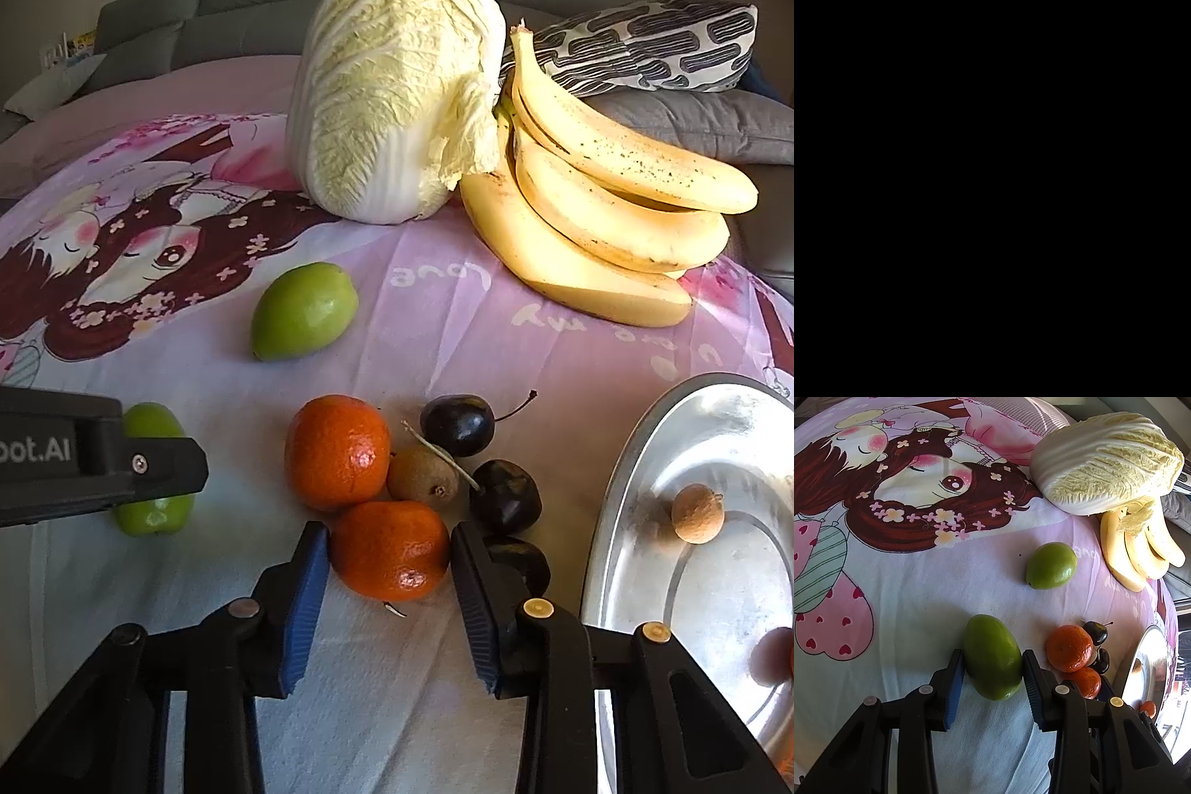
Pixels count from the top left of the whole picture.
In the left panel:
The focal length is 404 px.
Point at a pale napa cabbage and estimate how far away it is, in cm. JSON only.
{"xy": [397, 87], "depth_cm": 13.3}
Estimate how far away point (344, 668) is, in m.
0.116
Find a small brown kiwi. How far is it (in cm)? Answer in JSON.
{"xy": [421, 477], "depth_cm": 13.4}
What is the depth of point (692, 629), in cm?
12.0
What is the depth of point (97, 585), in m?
0.121
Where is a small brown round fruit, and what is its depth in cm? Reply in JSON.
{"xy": [697, 512], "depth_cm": 12.6}
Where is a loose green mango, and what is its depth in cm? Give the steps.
Position in the image: (304, 310)
Opposite edges: (250, 330), (356, 291)
Apparent size = √((356 − 250)² + (330 − 291)²) = 113 px
Real size ≈ 4.9 cm
Distance from the camera = focal length × real size ÷ apparent size = 404 × 4.9 ÷ 113 = 17.5 cm
